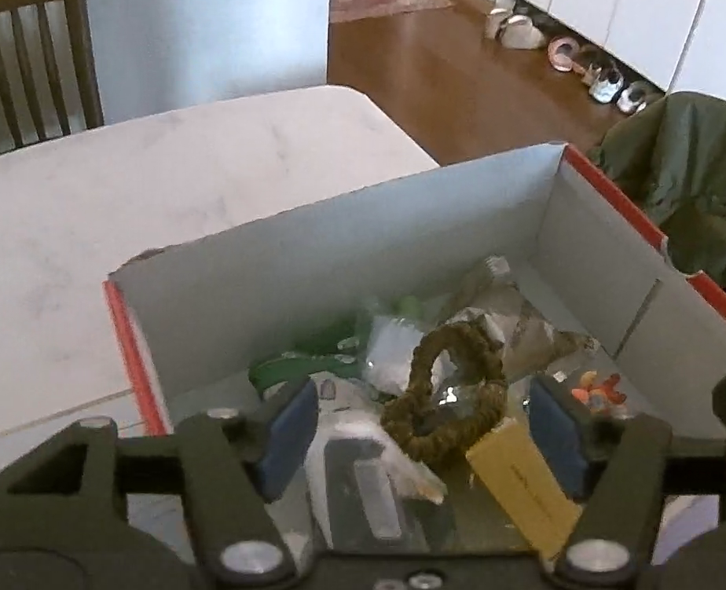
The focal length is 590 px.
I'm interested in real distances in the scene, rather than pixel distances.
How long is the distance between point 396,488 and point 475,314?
12.7 centimetres

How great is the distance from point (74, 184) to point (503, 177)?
37.6 cm

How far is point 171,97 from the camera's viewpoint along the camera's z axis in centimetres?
114.6

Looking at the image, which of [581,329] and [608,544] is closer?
[608,544]

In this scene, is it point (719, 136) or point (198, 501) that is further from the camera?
point (719, 136)

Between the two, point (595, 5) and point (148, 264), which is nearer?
point (148, 264)

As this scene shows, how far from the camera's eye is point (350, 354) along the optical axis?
32.4cm

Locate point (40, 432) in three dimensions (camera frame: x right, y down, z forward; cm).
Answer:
(-20.7, 8.9, 32.4)

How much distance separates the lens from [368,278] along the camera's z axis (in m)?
0.33

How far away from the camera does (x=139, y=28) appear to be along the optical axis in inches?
39.32

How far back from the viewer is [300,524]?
0.28 meters

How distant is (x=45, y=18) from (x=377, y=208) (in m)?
0.85

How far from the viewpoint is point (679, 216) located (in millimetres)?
586

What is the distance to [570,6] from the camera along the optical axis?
1.86 metres

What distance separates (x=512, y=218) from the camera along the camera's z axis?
13.76 inches

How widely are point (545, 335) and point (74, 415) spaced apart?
29.6 cm

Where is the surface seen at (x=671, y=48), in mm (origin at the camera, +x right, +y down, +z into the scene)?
(972, -788, 1565)

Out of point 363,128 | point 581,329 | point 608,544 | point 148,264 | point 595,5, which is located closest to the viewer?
point 608,544

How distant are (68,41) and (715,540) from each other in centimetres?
107.6

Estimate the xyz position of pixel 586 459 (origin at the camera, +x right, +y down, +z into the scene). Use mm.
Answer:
(36, 28, 90)

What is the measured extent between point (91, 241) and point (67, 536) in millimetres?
427

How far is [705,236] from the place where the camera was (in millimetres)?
554

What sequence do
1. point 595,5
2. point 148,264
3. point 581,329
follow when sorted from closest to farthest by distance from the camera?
point 148,264 → point 581,329 → point 595,5
